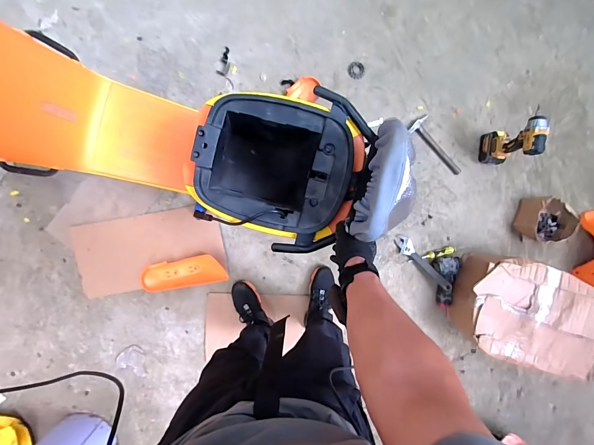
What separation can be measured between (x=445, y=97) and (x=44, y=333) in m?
1.888

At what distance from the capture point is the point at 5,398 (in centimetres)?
121.1

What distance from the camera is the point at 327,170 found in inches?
23.57

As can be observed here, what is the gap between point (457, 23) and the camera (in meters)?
1.193

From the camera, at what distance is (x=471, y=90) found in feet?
4.065

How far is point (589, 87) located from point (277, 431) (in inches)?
67.98

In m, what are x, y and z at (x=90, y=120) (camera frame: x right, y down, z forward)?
(-0.589, -0.291, 0.854)

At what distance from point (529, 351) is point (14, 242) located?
6.649ft

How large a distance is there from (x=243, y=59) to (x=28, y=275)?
3.883 feet

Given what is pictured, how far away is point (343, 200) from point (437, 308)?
93.5 cm

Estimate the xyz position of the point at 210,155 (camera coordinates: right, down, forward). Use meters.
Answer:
(-0.172, -0.134, 0.593)

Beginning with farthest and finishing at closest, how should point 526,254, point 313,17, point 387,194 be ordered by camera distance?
1. point 526,254
2. point 313,17
3. point 387,194

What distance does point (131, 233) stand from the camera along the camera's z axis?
1166 mm

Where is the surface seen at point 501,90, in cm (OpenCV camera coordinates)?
(86.5, -55.7, 126.2)

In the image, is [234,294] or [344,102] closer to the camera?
[344,102]

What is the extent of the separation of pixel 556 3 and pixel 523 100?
386 millimetres

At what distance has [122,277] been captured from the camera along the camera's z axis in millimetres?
1177

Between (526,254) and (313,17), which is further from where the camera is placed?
(526,254)

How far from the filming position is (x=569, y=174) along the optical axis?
1.297 meters

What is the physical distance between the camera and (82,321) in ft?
3.912

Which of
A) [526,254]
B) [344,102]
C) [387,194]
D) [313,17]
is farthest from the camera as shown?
[526,254]

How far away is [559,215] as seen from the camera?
126.3cm
